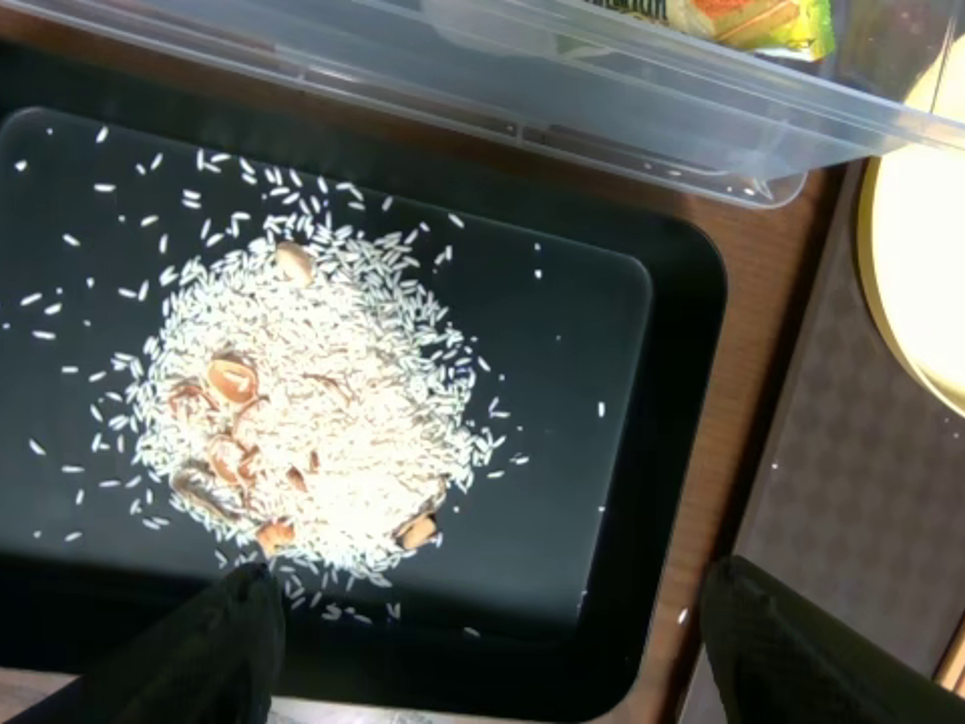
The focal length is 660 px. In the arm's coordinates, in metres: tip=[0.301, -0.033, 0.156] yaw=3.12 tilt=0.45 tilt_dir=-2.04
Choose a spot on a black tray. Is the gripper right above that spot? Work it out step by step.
Black tray: pixel (27, 610)
Where the gripper would land: (397, 428)
Error right in the picture ≈ -0.132 m
Error up in the picture ≈ -0.062 m
Picture right, in the arm's axes = (cos(yaw), sin(yaw)) = (cos(3.12), sin(3.12)) = (-1.000, 0.022)
Picture up, in the arm's axes = (-sin(yaw), cos(yaw)) = (-0.022, -1.000)
Move = error right × picture right + error up × picture up = -0.132 × (-1.000, 0.022) + (-0.062) × (-0.022, -1.000) = (0.133, 0.059) m
Target = tip + move = (0.301, -0.033) + (0.133, 0.059) = (0.434, 0.026) m
Length of the move = √(0.133² + 0.059²) = 0.145 m
Lined up (within 0.02 m)? 0.145 ≥ 0.02, so no
